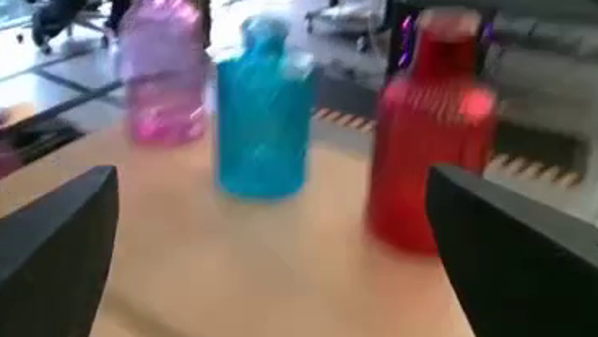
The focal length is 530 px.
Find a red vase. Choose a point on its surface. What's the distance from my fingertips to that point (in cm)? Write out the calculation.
Where the fingertips would meet: pixel (277, 185), depth ≈ 10.9 cm
Red vase: pixel (434, 129), depth ≈ 25.5 cm
Forward = object depth - fingertip depth = 25.5 - 10.9 = 14.6 cm
Right of the fingertips ≈ 9.1 cm
Down from the fingertips ≈ -0.2 cm
Straight-line distance = sqrt(forward^2 + right^2 + down^2) = sqrt(14.6^2 + 9.1^2 + (-0.2)^2) = 17.2 cm
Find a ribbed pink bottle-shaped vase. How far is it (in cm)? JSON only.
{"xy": [163, 59], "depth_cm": 38.2}
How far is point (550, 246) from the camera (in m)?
0.071
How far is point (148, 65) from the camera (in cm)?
38.4
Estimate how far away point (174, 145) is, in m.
0.403
